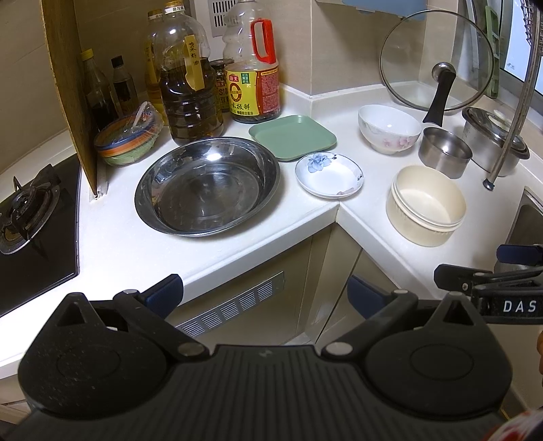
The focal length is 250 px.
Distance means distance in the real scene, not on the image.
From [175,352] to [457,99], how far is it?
854 mm

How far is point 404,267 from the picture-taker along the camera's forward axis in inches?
10.61

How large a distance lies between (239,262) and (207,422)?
266mm

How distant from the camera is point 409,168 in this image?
0.32 m

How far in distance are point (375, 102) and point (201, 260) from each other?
1.864ft

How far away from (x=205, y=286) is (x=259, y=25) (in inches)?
17.87

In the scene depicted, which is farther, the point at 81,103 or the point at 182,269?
the point at 81,103

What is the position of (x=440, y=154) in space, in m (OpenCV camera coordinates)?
(0.310, -0.106, 0.357)

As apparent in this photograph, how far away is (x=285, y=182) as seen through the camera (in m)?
0.38

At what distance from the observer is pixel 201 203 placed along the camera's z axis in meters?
0.35

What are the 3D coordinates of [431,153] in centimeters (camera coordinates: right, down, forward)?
(30.0, -11.2, 37.4)

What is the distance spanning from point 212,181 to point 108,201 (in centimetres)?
19.5

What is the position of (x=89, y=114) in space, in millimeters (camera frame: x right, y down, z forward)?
(-414, -238, 457)

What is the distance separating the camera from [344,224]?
1.146 ft

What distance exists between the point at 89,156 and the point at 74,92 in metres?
0.13

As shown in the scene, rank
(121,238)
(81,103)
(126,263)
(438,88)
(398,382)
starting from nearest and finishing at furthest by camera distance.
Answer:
(398,382) < (126,263) < (121,238) < (81,103) < (438,88)

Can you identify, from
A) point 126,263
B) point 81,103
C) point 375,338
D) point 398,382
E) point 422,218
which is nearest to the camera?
point 398,382

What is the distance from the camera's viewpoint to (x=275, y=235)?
31.4 centimetres

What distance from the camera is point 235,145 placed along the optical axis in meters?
0.41

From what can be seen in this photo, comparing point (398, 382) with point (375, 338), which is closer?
point (398, 382)

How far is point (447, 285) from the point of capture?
0.15m

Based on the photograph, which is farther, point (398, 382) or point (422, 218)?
point (422, 218)

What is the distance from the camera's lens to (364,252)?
357mm
